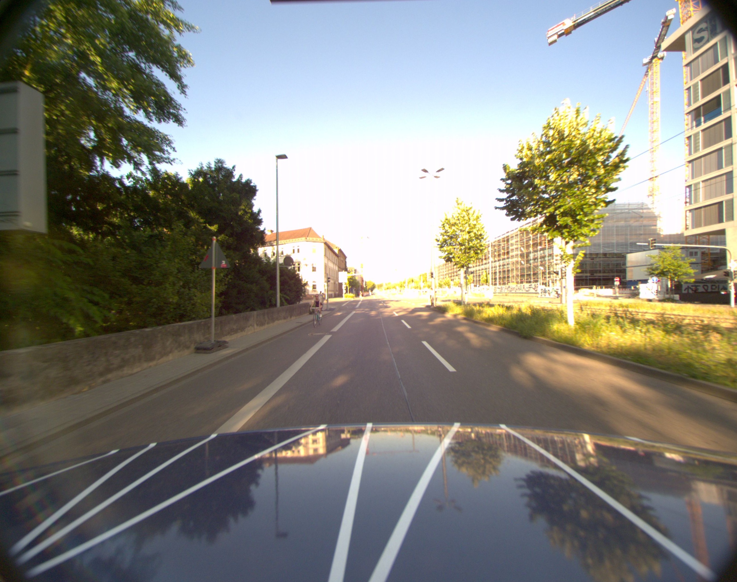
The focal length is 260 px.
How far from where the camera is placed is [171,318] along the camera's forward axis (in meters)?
7.17

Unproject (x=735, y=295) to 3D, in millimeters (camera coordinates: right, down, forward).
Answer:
(34268, 164, 24273)

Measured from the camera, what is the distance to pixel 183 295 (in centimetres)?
732

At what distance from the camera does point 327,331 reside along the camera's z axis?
11.3m

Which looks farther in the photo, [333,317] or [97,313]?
[333,317]

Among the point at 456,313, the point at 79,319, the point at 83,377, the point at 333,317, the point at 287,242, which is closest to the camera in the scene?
the point at 83,377

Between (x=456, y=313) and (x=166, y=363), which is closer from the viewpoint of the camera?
(x=166, y=363)

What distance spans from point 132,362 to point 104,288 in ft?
8.63

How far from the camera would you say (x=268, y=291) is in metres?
13.7

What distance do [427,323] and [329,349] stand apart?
6.40 m

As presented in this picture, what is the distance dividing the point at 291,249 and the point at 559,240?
51.8m

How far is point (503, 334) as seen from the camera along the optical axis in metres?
8.96

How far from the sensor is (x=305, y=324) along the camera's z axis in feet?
43.9

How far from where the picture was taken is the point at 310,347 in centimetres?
815

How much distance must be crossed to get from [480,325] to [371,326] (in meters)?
4.85

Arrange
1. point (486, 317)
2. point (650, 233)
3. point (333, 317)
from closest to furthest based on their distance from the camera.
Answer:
point (486, 317)
point (333, 317)
point (650, 233)

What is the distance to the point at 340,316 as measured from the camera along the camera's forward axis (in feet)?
61.0

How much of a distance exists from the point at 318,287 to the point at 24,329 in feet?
164

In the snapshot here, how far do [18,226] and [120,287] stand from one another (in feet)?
11.5

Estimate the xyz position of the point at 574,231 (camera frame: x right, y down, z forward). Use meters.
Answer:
(5.94, -1.80, 7.51)

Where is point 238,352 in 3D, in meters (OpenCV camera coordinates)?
(-3.71, 1.64, 7.30)

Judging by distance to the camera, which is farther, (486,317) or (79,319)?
(486,317)

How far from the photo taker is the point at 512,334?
8.34 m
